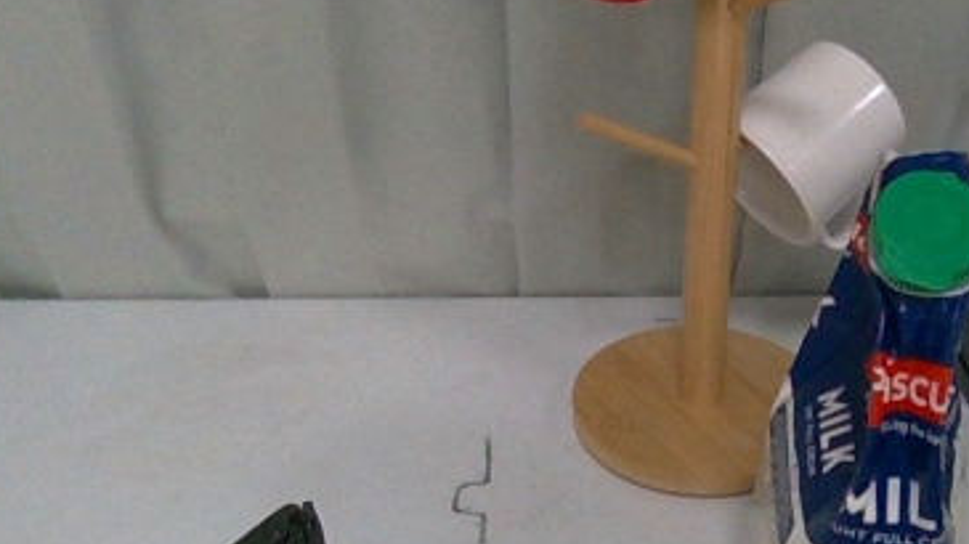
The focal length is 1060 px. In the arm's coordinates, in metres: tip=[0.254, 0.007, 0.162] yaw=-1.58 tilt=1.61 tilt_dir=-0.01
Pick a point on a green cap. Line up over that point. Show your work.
Green cap: pixel (927, 237)
Spot straight below the gripper: below the picture
Offset right in the picture ≈ 0.066 m
Offset up in the picture ≈ 0.162 m
Picture right, in the arm's axes = (cos(yaw), sin(yaw)) = (cos(-1.58), sin(-1.58)) = (-0.009, -1.000)
Picture up, in the arm's axes = (-sin(yaw), cos(yaw)) = (1.000, -0.009)
Move = offset right * picture right + offset up * picture up = 0.066 * (-0.009, -1.000) + 0.162 * (1.000, -0.009) = (0.161, -0.067) m
Target = tip + move = (0.254, 0.007) + (0.161, -0.067) = (0.415, -0.060) m
Length of the move = sqrt(0.161^2 + (-0.067)^2) = 0.174 m
Lined up before the move (within 0.02 m)? 0.174 >= 0.02, so no
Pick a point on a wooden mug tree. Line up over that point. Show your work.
Wooden mug tree: pixel (670, 402)
Spot straight below the gripper: below the picture
Offset right in the picture ≈ 0.015 m
Offset up in the picture ≈ 0.351 m
Picture right, in the arm's axes = (cos(yaw), sin(yaw)) = (cos(-1.58), sin(-1.58)) = (-0.009, -1.000)
Picture up, in the arm's axes = (-sin(yaw), cos(yaw)) = (1.000, -0.009)
Move = offset right * picture right + offset up * picture up = 0.015 * (-0.009, -1.000) + 0.351 * (1.000, -0.009) = (0.351, -0.018) m
Target = tip + move = (0.254, 0.007) + (0.351, -0.018) = (0.605, -0.011) m
Length of the move = sqrt(0.351^2 + (-0.018)^2) = 0.351 m
Lined up before the move (within 0.02 m)? 0.351 >= 0.02, so no
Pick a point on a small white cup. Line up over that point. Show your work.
Small white cup: pixel (821, 123)
Spot straight below the gripper: below the picture
Offset right in the picture ≈ 0.072 m
Offset up in the picture ≈ 0.351 m
Picture right, in the arm's axes = (cos(yaw), sin(yaw)) = (cos(-1.58), sin(-1.58)) = (-0.009, -1.000)
Picture up, in the arm's axes = (-sin(yaw), cos(yaw)) = (1.000, -0.009)
Move = offset right * picture right + offset up * picture up = 0.072 * (-0.009, -1.000) + 0.351 * (1.000, -0.009) = (0.350, -0.075) m
Target = tip + move = (0.254, 0.007) + (0.350, -0.075) = (0.604, -0.068) m
Length of the move = sqrt(0.350^2 + (-0.075)^2) = 0.358 m
Lined up before the move (within 0.02 m)? 0.358 >= 0.02, so no
